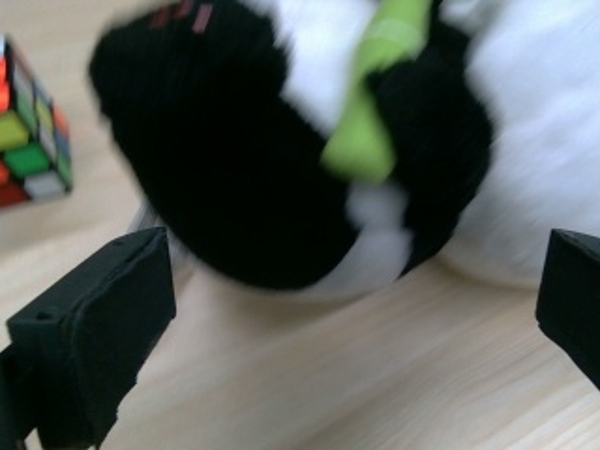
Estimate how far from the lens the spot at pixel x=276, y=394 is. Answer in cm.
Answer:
approx. 17.7 centimetres
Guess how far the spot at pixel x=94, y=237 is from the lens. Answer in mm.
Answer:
approx. 210 millimetres
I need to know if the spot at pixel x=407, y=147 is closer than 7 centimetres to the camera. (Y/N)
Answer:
N
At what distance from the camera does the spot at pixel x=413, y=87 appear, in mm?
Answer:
approx. 105 millimetres
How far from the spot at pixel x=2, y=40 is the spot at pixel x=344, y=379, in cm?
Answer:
approx. 22.6 centimetres
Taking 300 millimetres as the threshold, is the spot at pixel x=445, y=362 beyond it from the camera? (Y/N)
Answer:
N
